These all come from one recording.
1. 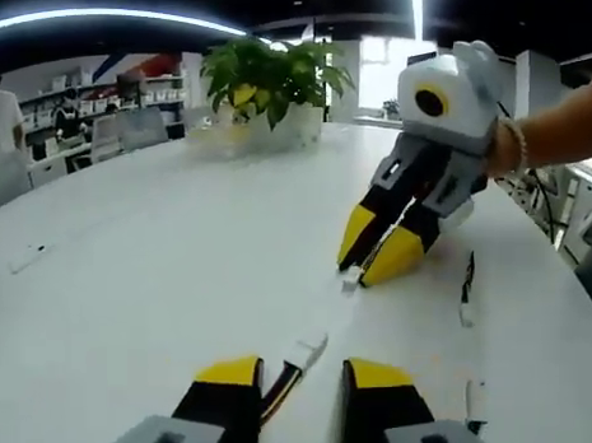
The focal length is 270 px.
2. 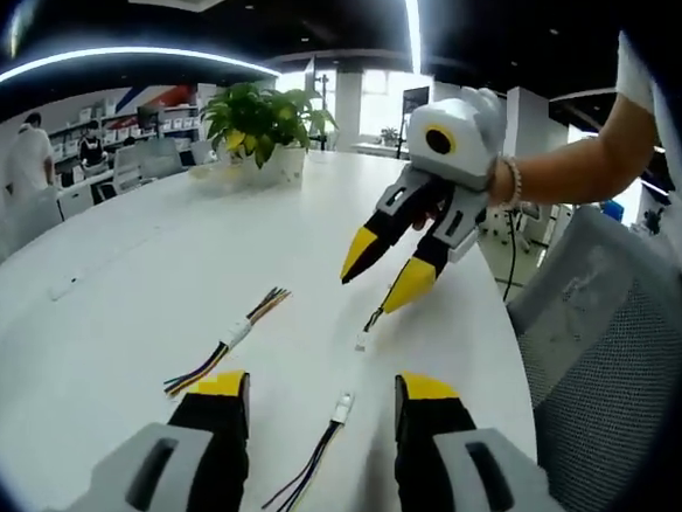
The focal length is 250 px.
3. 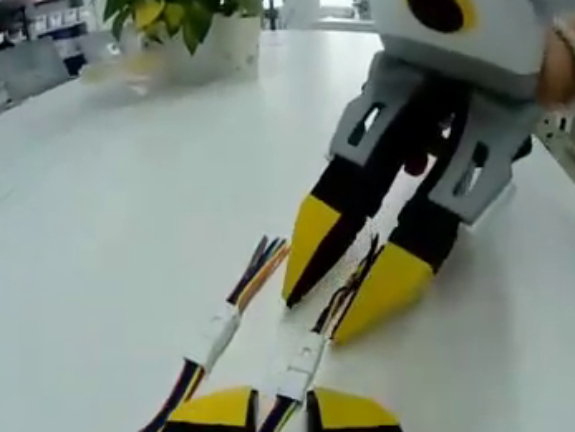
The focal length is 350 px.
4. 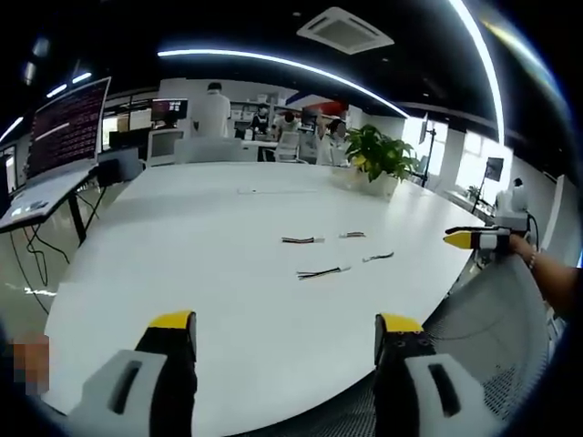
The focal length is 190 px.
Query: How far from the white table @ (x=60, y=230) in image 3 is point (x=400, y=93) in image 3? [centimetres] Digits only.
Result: 24.9
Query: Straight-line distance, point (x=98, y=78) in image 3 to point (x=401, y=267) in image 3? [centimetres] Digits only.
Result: 63.3
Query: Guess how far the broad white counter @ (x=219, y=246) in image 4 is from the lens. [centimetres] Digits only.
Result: 33.6
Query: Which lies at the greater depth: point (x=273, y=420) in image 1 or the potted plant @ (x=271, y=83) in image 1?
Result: potted plant @ (x=271, y=83) in image 1
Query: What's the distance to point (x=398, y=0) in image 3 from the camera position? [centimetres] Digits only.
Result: 11.3
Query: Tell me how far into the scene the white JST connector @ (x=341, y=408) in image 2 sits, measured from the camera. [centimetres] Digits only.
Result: 14.5
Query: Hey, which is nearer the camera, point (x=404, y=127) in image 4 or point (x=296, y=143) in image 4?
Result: point (x=296, y=143) in image 4
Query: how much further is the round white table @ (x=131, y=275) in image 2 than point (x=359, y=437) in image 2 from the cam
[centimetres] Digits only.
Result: 12.1
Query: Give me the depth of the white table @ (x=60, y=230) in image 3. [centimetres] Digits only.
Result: 22.8
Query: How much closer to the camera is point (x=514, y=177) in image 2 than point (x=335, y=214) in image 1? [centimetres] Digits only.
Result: 9.7
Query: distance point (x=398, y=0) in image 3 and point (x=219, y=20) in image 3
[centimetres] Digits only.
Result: 51.7
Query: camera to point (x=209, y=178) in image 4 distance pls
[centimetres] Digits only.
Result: 73.6
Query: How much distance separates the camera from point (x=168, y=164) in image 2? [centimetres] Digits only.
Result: 193.9
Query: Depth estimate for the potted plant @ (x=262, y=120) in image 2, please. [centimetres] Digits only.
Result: 55.5
